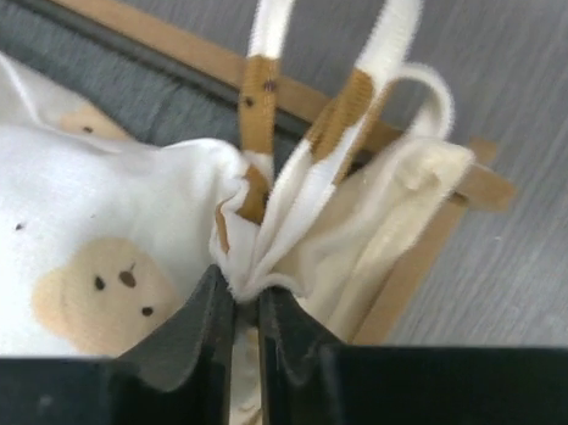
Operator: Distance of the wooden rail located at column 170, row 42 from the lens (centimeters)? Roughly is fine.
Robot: 16
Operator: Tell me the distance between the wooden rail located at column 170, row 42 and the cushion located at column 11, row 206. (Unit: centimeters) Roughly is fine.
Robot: 8
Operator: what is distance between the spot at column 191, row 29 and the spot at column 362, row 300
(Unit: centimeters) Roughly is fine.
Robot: 20
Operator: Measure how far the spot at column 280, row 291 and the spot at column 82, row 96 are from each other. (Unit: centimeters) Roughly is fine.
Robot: 14
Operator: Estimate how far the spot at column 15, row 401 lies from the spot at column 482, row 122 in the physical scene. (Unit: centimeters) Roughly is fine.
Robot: 25
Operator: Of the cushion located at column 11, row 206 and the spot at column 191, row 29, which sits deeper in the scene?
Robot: spot at column 191, row 29
